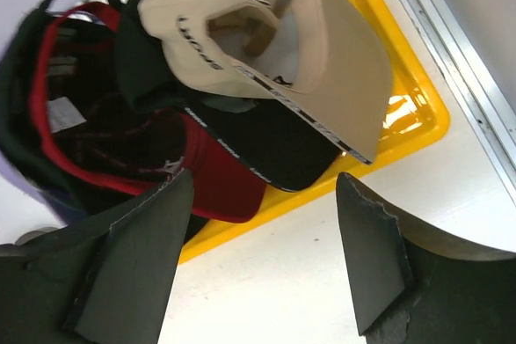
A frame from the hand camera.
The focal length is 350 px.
Query: If this photo were mirrored side-to-side, on which side of centre would the yellow bin at 417,119 be: left or right?
Result: Left
Query: If the yellow bin at 417,119 were pushed to the left in the image, would it end up nearer the photo's centre?
Result: Yes
